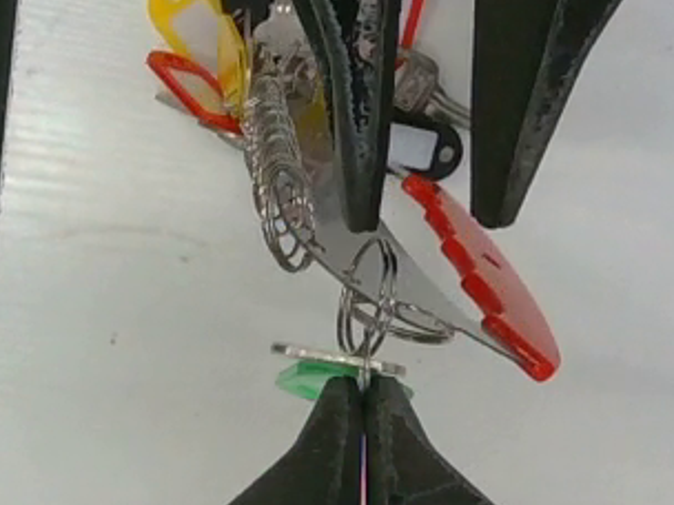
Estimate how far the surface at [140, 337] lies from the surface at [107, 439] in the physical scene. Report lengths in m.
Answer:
0.044 metres
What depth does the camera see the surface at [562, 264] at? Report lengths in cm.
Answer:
33.9 centimetres
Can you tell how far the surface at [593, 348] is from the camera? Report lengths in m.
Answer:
0.352 metres
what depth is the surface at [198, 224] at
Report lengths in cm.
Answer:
31.1 centimetres
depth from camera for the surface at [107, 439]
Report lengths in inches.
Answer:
13.0 inches
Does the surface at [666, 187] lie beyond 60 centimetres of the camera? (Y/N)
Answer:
N
